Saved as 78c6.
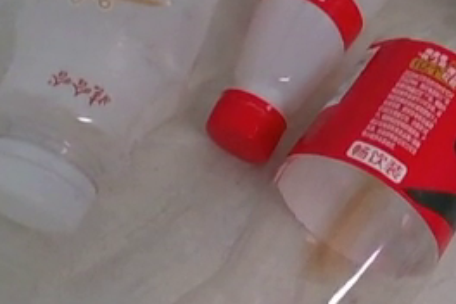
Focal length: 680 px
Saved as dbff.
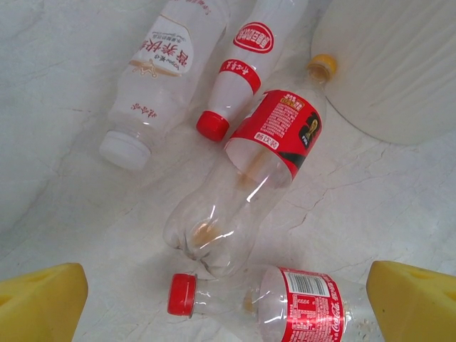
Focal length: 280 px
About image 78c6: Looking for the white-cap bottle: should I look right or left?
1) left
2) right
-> 1
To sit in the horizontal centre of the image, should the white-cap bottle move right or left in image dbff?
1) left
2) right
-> 2
